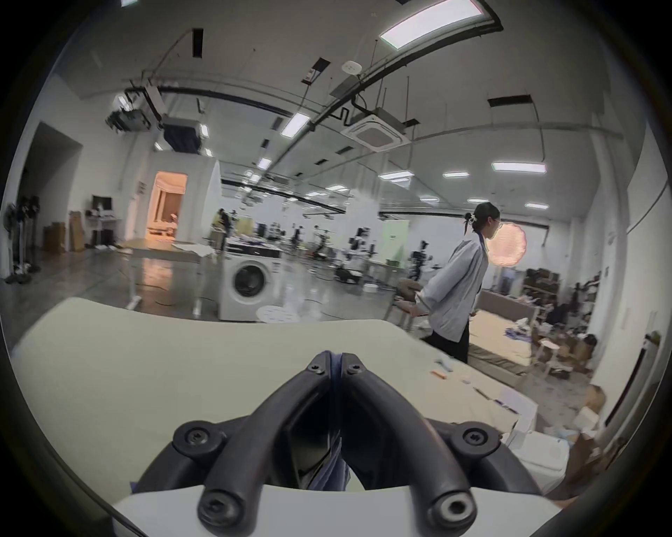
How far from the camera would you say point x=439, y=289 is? Approximately 3.5 ft.
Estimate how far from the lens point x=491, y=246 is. The depth is 10.0 ft.
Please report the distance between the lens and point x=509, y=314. It's roughly 8.2 ft from the lens.
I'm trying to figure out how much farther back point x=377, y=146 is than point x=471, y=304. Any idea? Point x=377, y=146 is farther by 8.8 ft.
